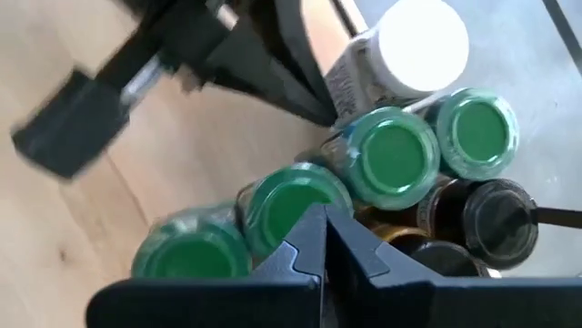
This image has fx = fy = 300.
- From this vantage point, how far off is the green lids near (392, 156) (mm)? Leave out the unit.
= 128
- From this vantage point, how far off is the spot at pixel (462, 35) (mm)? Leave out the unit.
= 138
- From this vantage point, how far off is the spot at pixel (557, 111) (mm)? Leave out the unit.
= 1319
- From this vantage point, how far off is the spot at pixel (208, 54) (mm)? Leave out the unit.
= 111
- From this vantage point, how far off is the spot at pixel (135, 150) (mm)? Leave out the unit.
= 209
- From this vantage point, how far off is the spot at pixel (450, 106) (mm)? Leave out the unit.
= 135
